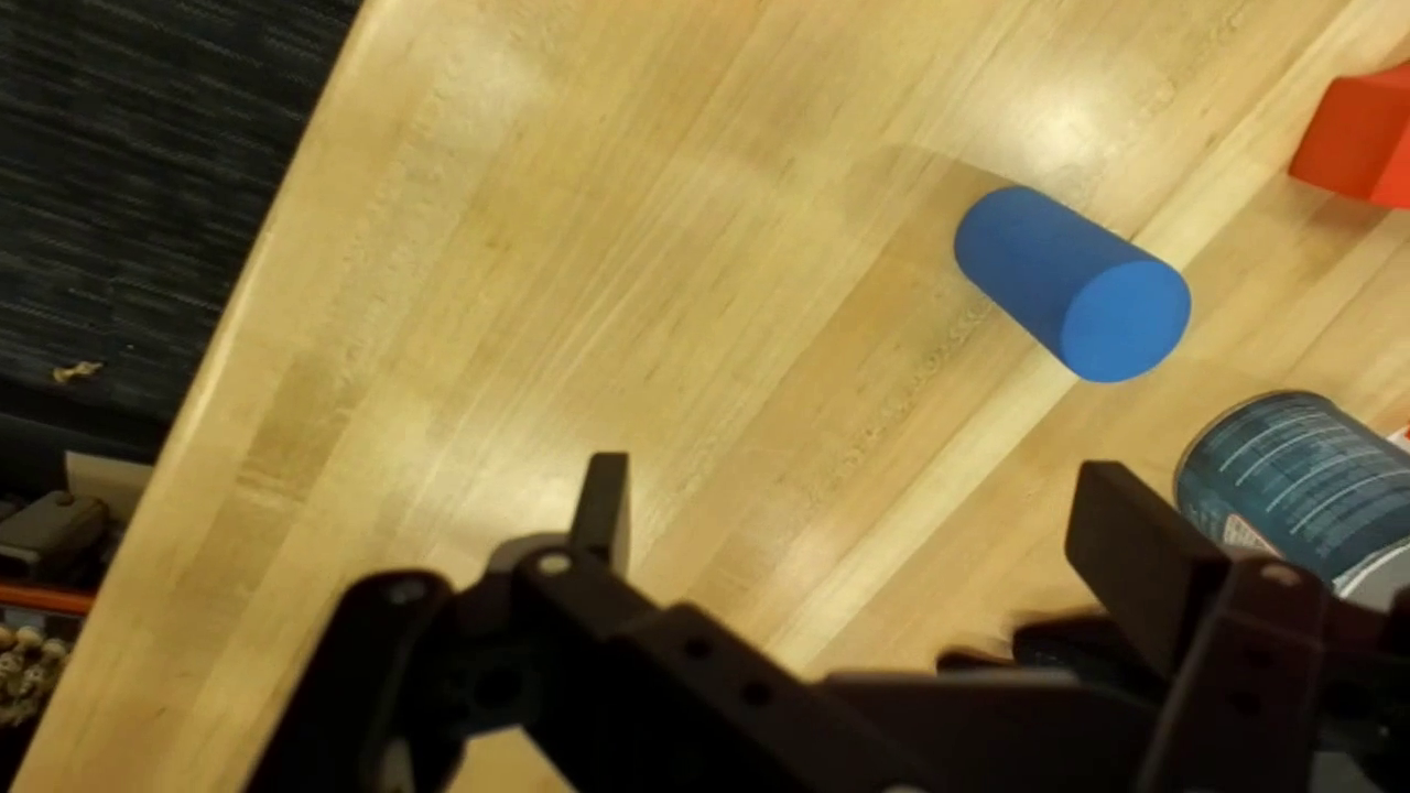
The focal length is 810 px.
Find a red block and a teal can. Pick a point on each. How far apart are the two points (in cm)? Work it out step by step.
Red block: pixel (1354, 138), depth ≈ 26.1 cm
Teal can: pixel (1300, 485), depth ≈ 29.5 cm
Gap across the image ≈ 11.6 cm
Depth gap = 29.5 − 26.1 = 3.4 cm
Straight-line distance = √(gap across the image² + depth gap²) = √(11.6² + 3.4²) = 12.1 cm
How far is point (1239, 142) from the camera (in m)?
0.281
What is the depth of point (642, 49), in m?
0.250
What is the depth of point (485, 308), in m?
0.287
